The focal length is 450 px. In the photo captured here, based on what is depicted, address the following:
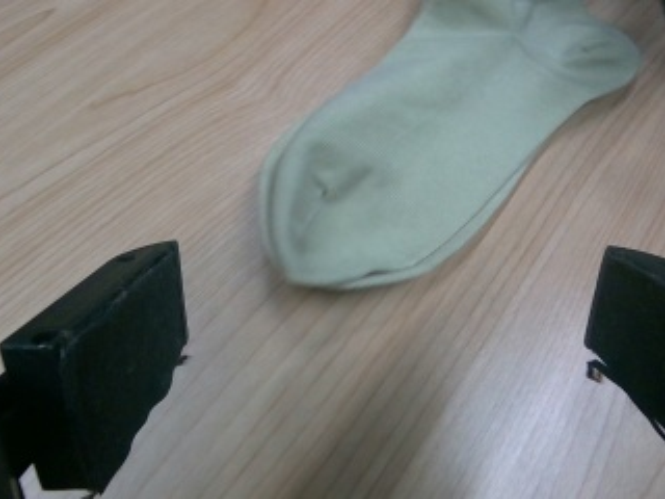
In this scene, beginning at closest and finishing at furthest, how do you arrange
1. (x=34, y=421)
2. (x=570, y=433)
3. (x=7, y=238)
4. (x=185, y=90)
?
1. (x=34, y=421)
2. (x=570, y=433)
3. (x=7, y=238)
4. (x=185, y=90)

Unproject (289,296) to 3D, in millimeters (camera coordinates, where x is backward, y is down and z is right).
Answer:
(-151, 16, -14)

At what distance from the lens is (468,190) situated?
0.560 feet

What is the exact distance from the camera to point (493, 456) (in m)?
0.131

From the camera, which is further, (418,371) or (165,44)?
(165,44)

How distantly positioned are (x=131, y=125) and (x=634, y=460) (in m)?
0.208

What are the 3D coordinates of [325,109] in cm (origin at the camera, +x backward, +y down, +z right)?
(-16.9, -5.3, -0.3)

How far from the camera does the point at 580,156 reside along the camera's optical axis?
0.181m

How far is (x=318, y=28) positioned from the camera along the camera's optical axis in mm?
207

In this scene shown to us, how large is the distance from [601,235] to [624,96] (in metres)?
0.077

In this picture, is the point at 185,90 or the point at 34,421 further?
the point at 185,90

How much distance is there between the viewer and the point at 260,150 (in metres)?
0.175

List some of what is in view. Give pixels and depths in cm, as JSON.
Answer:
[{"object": "pale green ankle sock", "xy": [435, 136], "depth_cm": 17.7}]

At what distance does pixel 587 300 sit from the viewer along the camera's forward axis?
0.153 m

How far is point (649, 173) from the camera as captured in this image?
178mm

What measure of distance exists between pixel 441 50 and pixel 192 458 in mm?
181

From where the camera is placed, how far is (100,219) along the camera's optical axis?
0.161m

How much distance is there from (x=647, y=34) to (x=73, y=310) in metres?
0.269
